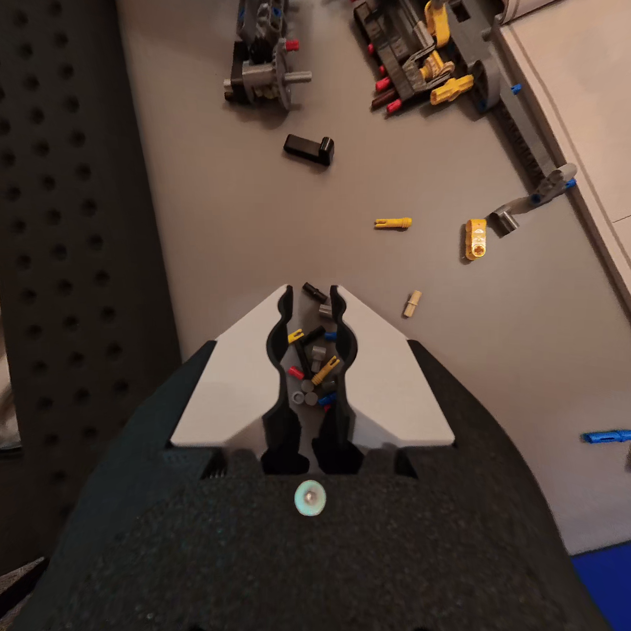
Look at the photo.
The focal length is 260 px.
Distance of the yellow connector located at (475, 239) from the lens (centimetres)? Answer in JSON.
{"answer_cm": 15.1}
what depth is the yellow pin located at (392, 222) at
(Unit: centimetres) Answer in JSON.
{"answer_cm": 15.8}
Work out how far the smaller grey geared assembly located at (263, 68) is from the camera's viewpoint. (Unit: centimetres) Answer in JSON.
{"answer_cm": 14.9}
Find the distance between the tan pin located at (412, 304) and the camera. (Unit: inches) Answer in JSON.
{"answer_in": 6.1}
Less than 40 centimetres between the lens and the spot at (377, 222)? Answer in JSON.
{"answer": true}
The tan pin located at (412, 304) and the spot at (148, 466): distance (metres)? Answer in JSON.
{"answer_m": 0.140}
